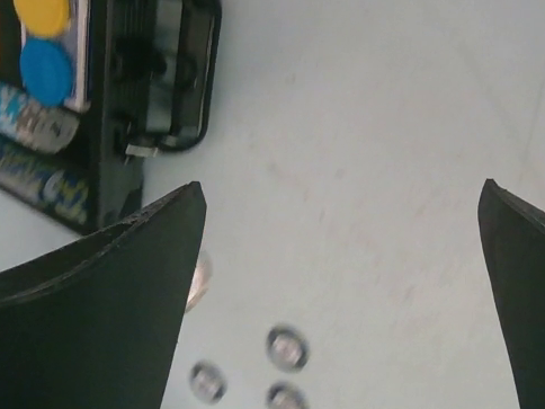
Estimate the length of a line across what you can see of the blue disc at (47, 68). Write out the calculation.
Real size ~ 4.8 cm
Endpoints: (47, 41), (47, 105)
Size in pixels = 105 - 41 = 64 px
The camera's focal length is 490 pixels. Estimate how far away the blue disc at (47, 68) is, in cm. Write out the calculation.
Depth = focal length * real size / size in pixels = 490 * 4.8 / 64 = 36.8 cm
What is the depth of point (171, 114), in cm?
38.1
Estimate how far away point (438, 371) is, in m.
0.356
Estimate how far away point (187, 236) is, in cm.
13.4
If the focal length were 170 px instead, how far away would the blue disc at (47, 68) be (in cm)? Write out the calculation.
Depth = focal length * real size / size in pixels = 170 * 4.8 / 64 = 12.8 cm
